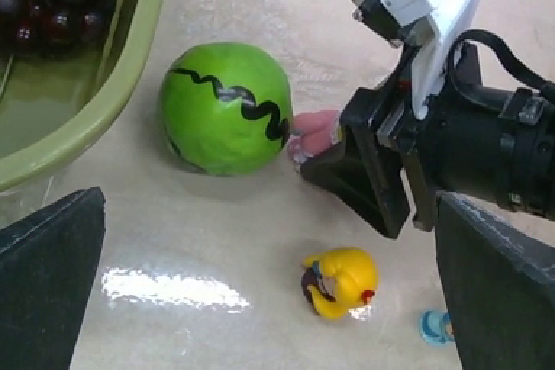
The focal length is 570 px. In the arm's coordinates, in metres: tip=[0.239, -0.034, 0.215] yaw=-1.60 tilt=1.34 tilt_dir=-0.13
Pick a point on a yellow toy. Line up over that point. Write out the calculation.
Yellow toy: pixel (341, 277)
Spot straight below the gripper: (140, 308)
Gap right in the image ≈ 0.102 m
Gap up in the image ≈ 0.015 m
Image right, in the arm's axes = (cos(yaw), sin(yaw)) = (cos(-1.60), sin(-1.60)) = (-0.029, -1.000)
Image up, in the arm's axes = (-sin(yaw), cos(yaw)) = (1.000, -0.029)
Move = gap right × image right + gap up × image up = 0.102 × (-0.029, -1.000) + 0.015 × (1.000, -0.029) = (0.012, -0.102) m
Goal = tip + move = (0.239, -0.034) + (0.012, -0.102) = (0.251, -0.136) m
Length of the move = √(0.012² + (-0.102)²) = 0.103 m
Lined up already (within 0.02 m)? 0.103 ≥ 0.02, so no
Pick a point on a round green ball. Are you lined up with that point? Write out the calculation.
Round green ball: pixel (225, 93)
Spot straight below the gripper: (140, 308)
Gap right in the image ≈ 0.021 m
Gap up in the image ≈ 0.102 m
Image right, in the arm's axes = (cos(yaw), sin(yaw)) = (cos(-1.60), sin(-1.60)) = (-0.029, -1.000)
Image up, in the arm's axes = (-sin(yaw), cos(yaw)) = (1.000, -0.029)
Move = gap right × image right + gap up × image up = 0.021 × (-0.029, -1.000) + 0.102 × (1.000, -0.029) = (0.101, -0.024) m
Goal = tip + move = (0.239, -0.034) + (0.101, -0.024) = (0.340, -0.058) m
Length of the move = √(0.101² + (-0.024)²) = 0.104 m
Lined up (within 0.02 m)? 0.104 ≥ 0.02, so no
